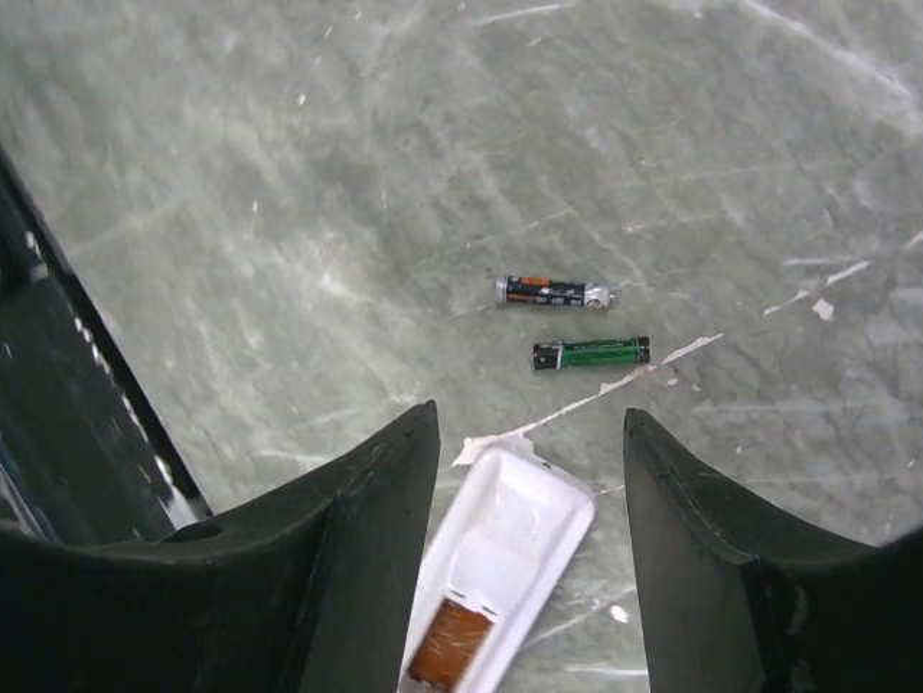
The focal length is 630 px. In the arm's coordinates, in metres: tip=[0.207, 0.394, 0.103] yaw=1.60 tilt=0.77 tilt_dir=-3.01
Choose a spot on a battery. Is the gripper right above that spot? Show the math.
Battery: pixel (602, 352)
Where the gripper would land: (561, 371)
Offset right in the picture ≈ 0.015 m
Offset up in the picture ≈ 0.008 m
Picture right, in the arm's axes = (cos(yaw), sin(yaw)) = (cos(1.60), sin(1.60)) = (-0.029, 1.000)
Picture up, in the arm's axes = (-sin(yaw), cos(yaw)) = (-1.000, -0.029)
Move = offset right · picture right + offset up · picture up = 0.015 · (-0.029, 1.000) + 0.008 · (-1.000, -0.029) = (-0.008, 0.015) m
Goal = tip + move = (0.207, 0.394) + (-0.008, 0.015) = (0.199, 0.409) m
Length of the move = √((-0.008)² + 0.015²) = 0.017 m
Lined up (within 0.02 m)? 0.017 < 0.02, so yes
